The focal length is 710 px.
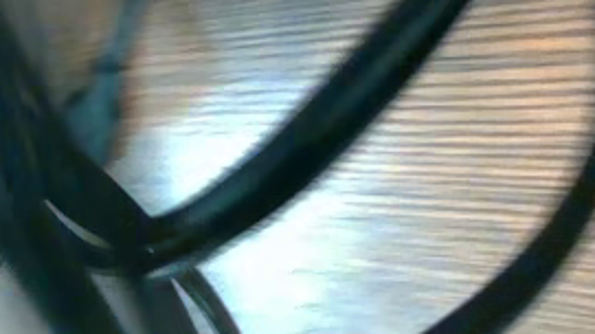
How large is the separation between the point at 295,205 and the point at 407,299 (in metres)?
0.03

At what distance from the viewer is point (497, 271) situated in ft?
0.46

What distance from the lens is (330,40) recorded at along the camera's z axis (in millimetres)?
132

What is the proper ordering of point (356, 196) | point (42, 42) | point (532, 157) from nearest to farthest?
point (532, 157)
point (356, 196)
point (42, 42)

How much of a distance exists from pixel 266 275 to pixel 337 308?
1.9 centimetres

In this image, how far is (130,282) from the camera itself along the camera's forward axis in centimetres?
18.8

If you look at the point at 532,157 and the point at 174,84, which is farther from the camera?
the point at 174,84

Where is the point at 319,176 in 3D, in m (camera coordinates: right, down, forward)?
(0.005, 0.002, 0.151)

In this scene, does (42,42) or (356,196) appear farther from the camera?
(42,42)

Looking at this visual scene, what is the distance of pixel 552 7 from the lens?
10.7 centimetres

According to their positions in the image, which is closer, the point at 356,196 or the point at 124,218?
the point at 356,196

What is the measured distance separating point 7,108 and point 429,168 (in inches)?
4.34

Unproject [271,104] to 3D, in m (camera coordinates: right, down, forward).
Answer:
(-0.005, -0.013, 0.148)

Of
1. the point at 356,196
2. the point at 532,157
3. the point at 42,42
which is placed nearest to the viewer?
the point at 532,157

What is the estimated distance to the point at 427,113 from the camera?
129 mm

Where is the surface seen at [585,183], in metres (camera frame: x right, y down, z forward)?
(0.049, 0.003, 0.120)

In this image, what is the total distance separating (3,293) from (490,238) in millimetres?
194

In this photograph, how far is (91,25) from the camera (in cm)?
16.3

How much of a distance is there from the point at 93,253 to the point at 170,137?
0.04m

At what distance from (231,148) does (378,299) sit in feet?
0.16

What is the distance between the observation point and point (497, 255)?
138mm

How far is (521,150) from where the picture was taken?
0.12 metres

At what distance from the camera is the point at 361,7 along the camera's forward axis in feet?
0.41
